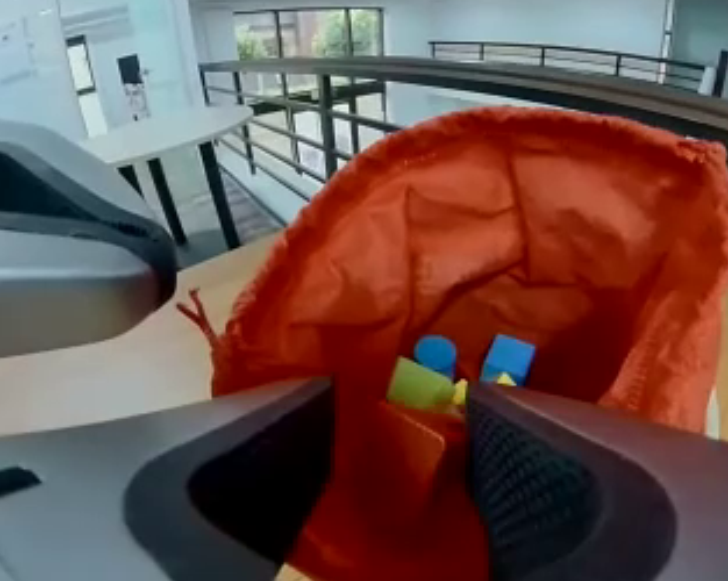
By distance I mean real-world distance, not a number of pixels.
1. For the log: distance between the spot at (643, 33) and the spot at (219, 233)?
Best guess: 23 feet.
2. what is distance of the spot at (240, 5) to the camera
About 15 feet.
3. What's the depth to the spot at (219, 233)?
It's about 7 feet away.
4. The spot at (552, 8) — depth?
Maybe 15 feet.
